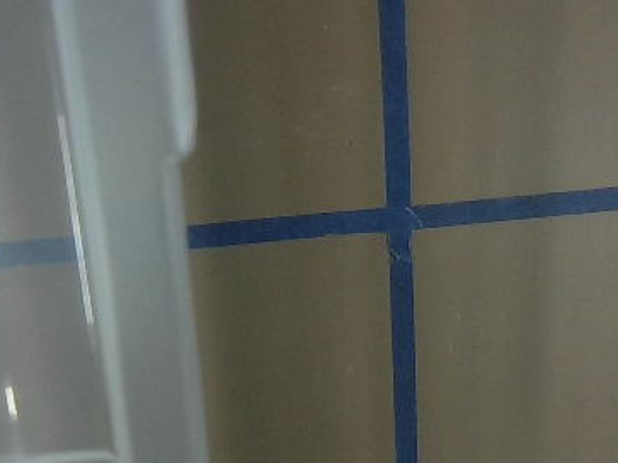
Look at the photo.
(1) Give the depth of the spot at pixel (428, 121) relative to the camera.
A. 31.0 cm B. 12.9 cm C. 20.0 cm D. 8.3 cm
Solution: A. 31.0 cm
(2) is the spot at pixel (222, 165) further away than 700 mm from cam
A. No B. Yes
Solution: A. No
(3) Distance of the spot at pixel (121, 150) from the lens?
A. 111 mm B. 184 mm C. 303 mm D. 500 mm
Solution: C. 303 mm
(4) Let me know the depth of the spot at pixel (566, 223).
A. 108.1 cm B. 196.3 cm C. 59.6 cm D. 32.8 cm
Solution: D. 32.8 cm
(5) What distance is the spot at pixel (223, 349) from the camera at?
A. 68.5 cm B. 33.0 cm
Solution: B. 33.0 cm
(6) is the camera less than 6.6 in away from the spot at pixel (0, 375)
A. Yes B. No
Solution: B. No
